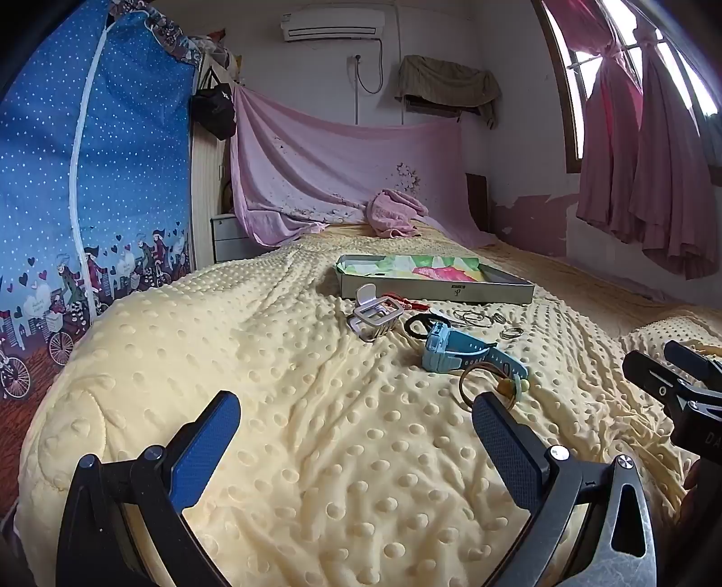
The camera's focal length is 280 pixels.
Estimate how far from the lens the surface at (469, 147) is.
173.8 cm
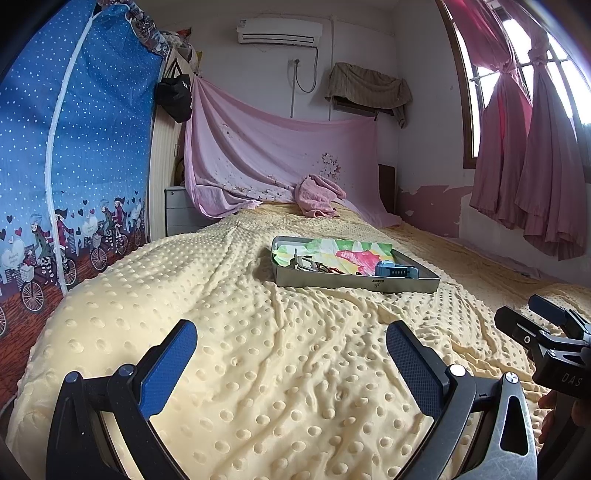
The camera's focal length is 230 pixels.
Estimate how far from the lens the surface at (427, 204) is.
150.4 cm
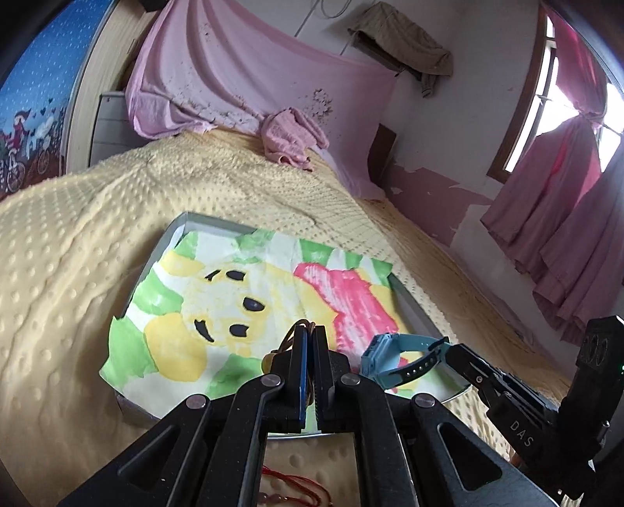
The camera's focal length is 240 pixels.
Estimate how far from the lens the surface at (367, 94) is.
132.0 cm
